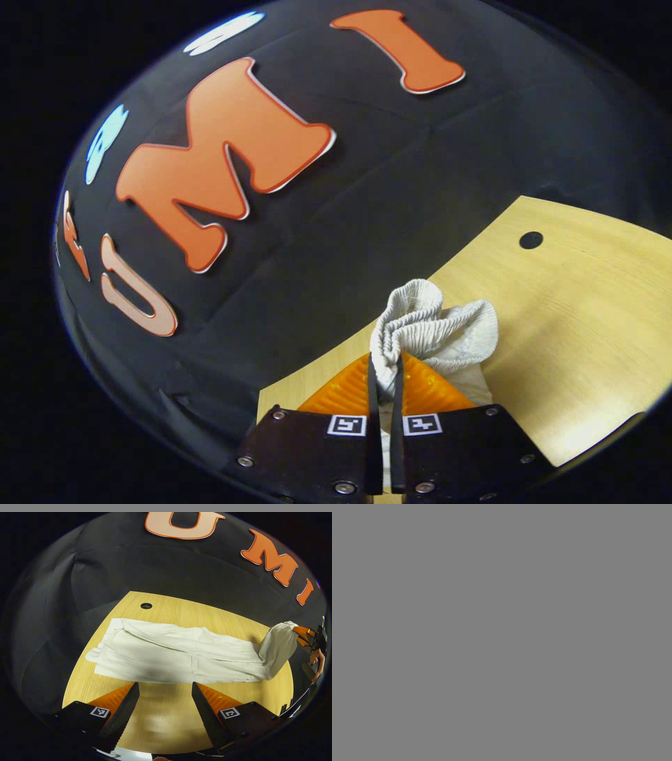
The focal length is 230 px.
| lens-to-spot at pixel [305, 177] distance | 15.1 inches |
| further back: the spot at pixel [518, 282] or the spot at pixel [231, 336] | the spot at pixel [231, 336] |
| farthest of the spot at pixel [280, 172] and the spot at pixel [228, 328] | the spot at pixel [228, 328] |
| lens-to-spot at pixel [384, 146] distance | 14.7 inches |
